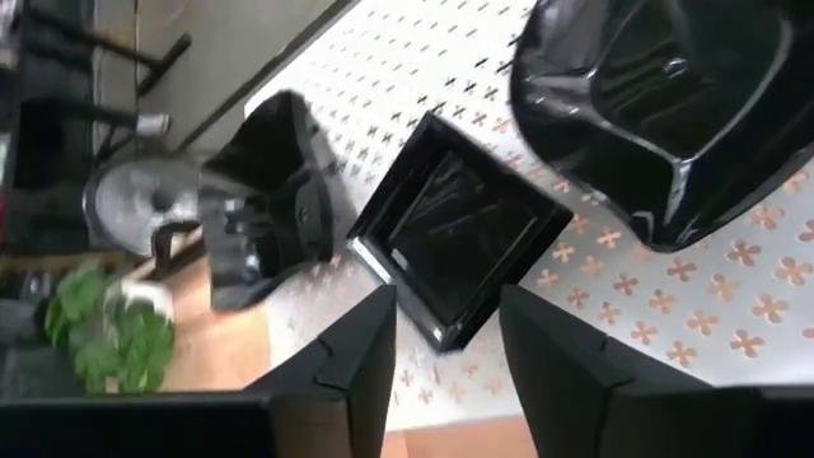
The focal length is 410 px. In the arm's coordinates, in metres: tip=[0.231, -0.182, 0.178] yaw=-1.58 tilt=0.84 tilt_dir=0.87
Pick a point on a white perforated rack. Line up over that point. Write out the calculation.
White perforated rack: pixel (611, 274)
Where the gripper would land: (538, 294)
Error right in the picture ~ 0.024 m
Error up in the picture ~ 0.007 m
Picture right, in the arm's axes = (cos(yaw), sin(yaw)) = (cos(-1.58), sin(-1.58)) = (-0.009, -1.000)
Picture up, in the arm's axes = (-sin(yaw), cos(yaw)) = (1.000, -0.009)
Move = error right * picture right + error up * picture up = 0.024 * (-0.009, -1.000) + 0.007 * (1.000, -0.009) = (0.007, -0.024) m
Goal = tip + move = (0.231, -0.182) + (0.007, -0.024) = (0.238, -0.206) m
Distance to move = sqrt(0.007**2 + (-0.024)**2) = 0.025 m
Lined up to begin with (within 0.02 m)? 0.025 >= 0.02, so no
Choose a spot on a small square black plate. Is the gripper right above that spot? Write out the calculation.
Small square black plate: pixel (458, 242)
Where the gripper would land: (538, 294)
Error right in the picture ~ -0.024 m
Error up in the picture ~ 0.019 m
Picture right, in the arm's axes = (cos(yaw), sin(yaw)) = (cos(-1.58), sin(-1.58)) = (-0.009, -1.000)
Picture up, in the arm's axes = (-sin(yaw), cos(yaw)) = (1.000, -0.009)
Move = error right * picture right + error up * picture up = -0.024 * (-0.009, -1.000) + 0.019 * (1.000, -0.009) = (0.019, 0.024) m
Goal = tip + move = (0.231, -0.182) + (0.019, 0.024) = (0.250, -0.158) m
Distance to move = sqrt(0.019**2 + 0.024**2) = 0.031 m
Lined up (within 0.02 m)? 0.031 >= 0.02, so no
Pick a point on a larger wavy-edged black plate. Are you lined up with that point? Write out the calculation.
Larger wavy-edged black plate: pixel (662, 115)
Where the gripper would land: (538, 294)
Error right in the picture ~ 0.046 m
Error up in the picture ~ 0.048 m
Picture right, in the arm's axes = (cos(yaw), sin(yaw)) = (cos(-1.58), sin(-1.58)) = (-0.009, -1.000)
Picture up, in the arm's axes = (-sin(yaw), cos(yaw)) = (1.000, -0.009)
Move = error right * picture right + error up * picture up = 0.046 * (-0.009, -1.000) + 0.048 * (1.000, -0.009) = (0.048, -0.046) m
Goal = tip + move = (0.231, -0.182) + (0.048, -0.046) = (0.279, -0.228) m
Distance to move = sqrt(0.048**2 + (-0.046)**2) = 0.066 m
Lined up (within 0.02 m)? 0.066 >= 0.02, so no
